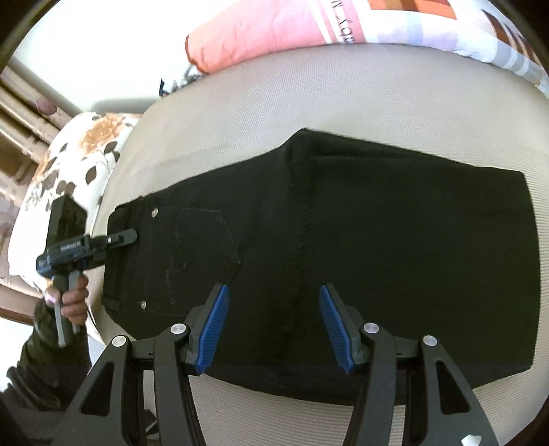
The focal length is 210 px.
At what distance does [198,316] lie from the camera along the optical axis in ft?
0.290

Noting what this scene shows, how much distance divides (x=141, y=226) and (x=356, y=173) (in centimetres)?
26.1

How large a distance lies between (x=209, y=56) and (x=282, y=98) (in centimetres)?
26.2

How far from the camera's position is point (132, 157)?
388 mm

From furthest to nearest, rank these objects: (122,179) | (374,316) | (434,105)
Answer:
(122,179) > (434,105) > (374,316)

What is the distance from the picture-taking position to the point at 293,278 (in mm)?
174

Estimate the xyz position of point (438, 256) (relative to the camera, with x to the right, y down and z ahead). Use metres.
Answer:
(0.136, 0.019, 0.135)

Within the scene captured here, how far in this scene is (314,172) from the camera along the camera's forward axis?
18.7 cm

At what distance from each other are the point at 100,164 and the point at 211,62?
0.381 meters

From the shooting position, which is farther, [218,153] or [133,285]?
[218,153]

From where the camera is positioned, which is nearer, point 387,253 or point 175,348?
point 175,348

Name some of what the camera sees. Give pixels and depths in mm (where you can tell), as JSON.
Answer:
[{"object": "beige mattress", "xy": [274, 102], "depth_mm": 262}, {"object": "floral pillow", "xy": [69, 161]}]

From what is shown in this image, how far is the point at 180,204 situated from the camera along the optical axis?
0.234m

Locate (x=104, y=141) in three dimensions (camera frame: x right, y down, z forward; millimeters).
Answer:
(-482, -262, 418)

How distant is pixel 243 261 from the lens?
0.639ft

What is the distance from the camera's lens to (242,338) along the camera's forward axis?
0.167 m

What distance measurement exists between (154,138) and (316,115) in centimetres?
34.4

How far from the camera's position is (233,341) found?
0.168 metres
